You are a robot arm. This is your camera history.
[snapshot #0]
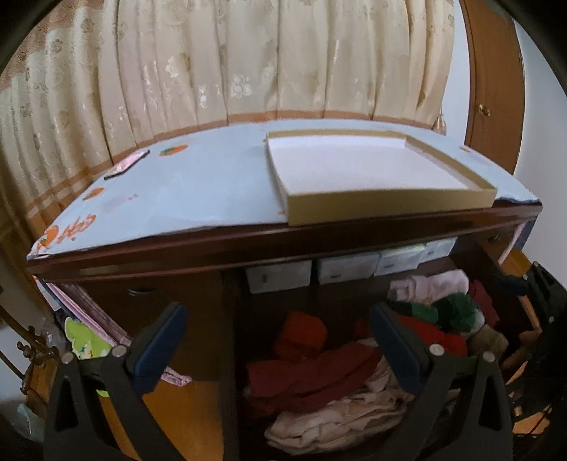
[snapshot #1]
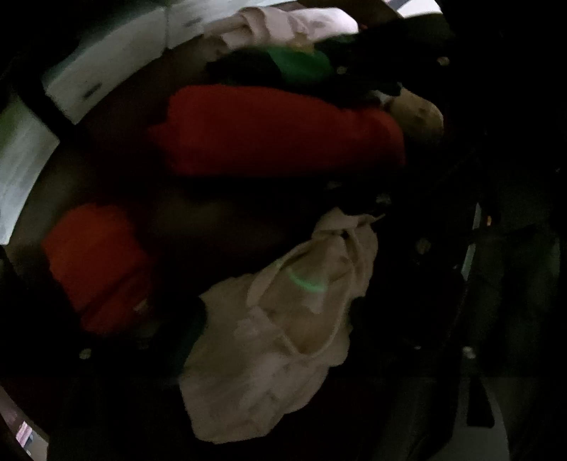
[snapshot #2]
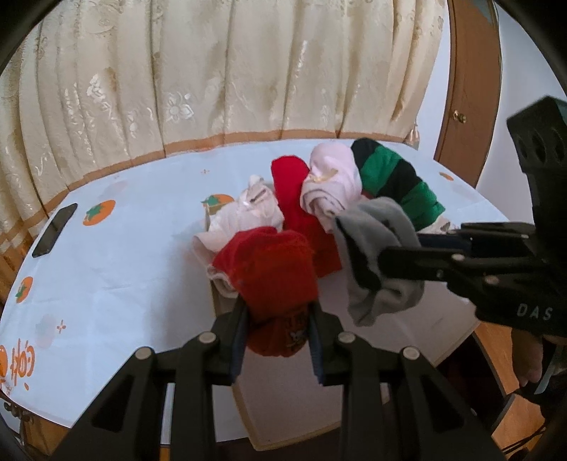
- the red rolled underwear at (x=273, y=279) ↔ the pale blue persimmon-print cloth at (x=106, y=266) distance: 0.255 m
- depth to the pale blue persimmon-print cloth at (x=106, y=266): 0.220 m
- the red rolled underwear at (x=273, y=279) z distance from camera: 0.100 m
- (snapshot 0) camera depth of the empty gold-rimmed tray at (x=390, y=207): 0.179 m
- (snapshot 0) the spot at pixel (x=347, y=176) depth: 0.257 m
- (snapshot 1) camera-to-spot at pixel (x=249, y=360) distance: 0.076 m
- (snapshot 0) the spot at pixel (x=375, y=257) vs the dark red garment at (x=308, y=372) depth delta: 0.134 m
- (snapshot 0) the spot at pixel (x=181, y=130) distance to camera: 0.603 m
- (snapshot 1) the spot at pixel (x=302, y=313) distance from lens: 0.093 m
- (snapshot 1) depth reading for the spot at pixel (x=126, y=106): 0.091 m
